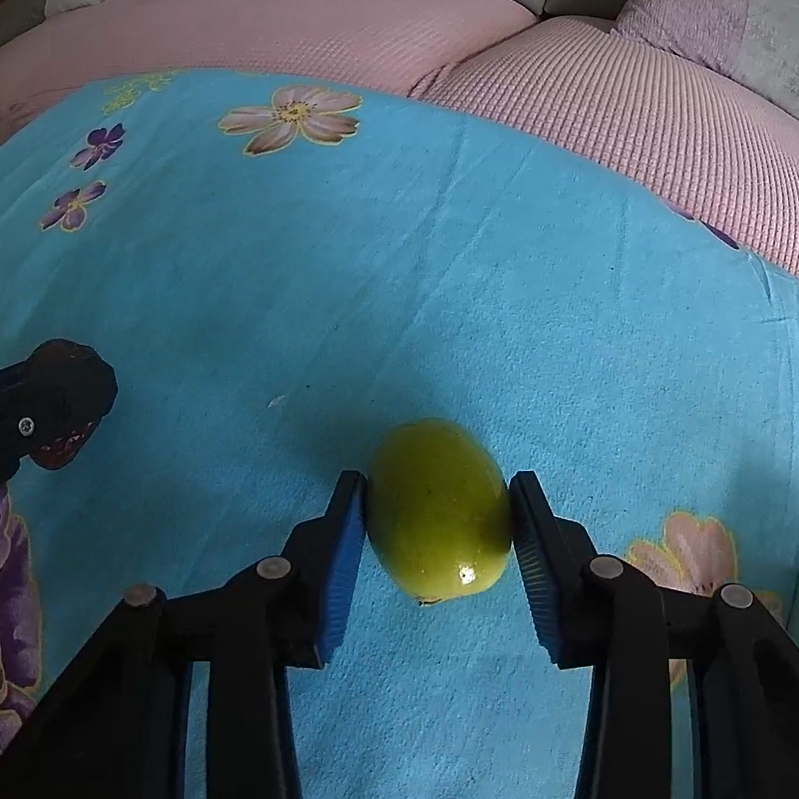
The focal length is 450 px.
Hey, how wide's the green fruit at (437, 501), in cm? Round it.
Around 4 cm across.
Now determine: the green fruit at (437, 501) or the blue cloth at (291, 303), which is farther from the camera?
Farther: the blue cloth
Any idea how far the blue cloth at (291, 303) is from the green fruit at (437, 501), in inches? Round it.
They're about 4 in apart.
